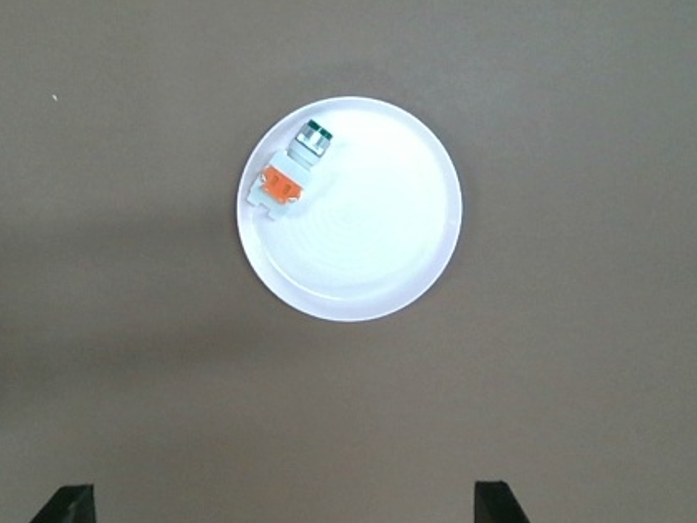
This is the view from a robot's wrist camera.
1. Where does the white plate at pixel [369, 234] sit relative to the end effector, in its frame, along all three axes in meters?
right 0.050, up 0.038 and forward 0.385
